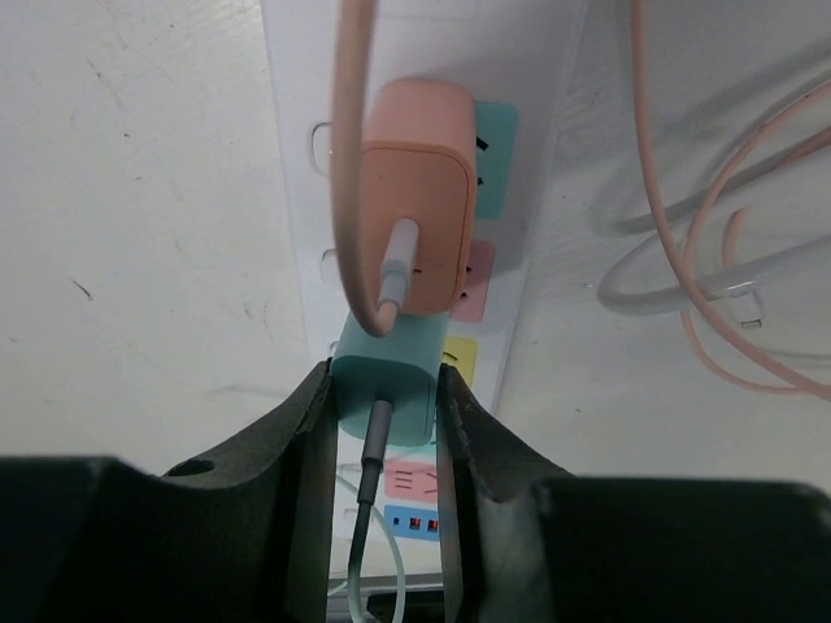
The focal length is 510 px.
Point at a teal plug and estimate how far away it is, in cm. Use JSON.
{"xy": [394, 369], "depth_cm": 12.4}
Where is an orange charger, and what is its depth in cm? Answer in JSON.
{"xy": [420, 130], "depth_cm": 10.3}
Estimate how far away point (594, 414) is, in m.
0.24
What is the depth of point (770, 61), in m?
0.14
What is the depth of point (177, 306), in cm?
22.8
